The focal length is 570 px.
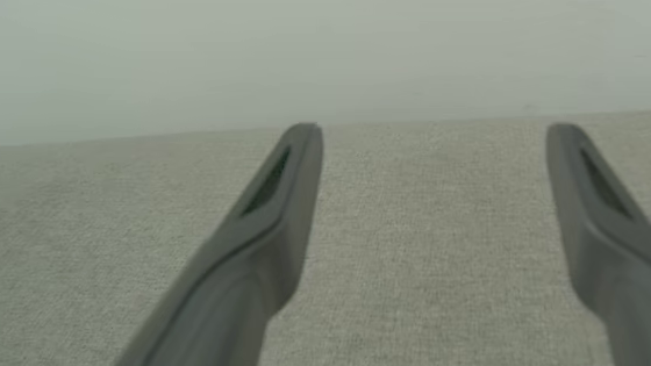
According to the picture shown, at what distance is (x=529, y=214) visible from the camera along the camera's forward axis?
321 millimetres

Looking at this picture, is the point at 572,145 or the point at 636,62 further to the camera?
the point at 636,62

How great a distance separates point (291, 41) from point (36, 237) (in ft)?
1.12

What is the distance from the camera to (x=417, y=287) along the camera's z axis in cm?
29.3

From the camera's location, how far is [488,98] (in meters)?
0.63

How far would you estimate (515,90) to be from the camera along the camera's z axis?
2.013ft

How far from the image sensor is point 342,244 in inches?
13.19

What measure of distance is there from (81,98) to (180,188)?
0.42 m

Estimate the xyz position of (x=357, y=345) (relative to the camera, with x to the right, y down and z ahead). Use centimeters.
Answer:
(1.5, 7.3, 27.2)

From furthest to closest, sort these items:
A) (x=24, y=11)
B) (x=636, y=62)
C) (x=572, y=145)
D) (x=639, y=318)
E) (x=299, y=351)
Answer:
(x=24, y=11) → (x=636, y=62) → (x=299, y=351) → (x=572, y=145) → (x=639, y=318)

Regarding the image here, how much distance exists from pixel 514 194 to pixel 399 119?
34.4cm

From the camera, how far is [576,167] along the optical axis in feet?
0.28

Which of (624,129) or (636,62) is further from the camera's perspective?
(636,62)

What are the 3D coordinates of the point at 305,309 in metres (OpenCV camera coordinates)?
(-0.009, 0.062, 0.300)

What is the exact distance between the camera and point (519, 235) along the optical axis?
30.9 cm

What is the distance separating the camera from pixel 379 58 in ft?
2.08

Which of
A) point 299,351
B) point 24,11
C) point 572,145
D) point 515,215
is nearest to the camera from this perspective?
point 572,145

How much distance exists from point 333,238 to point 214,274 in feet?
0.86

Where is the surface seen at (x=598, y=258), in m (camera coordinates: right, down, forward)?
(0.038, 0.011, 0.077)

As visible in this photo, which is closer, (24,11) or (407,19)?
(407,19)

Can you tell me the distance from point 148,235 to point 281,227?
0.32 m

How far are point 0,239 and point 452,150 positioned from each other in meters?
0.31

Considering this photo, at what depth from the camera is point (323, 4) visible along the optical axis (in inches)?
24.34
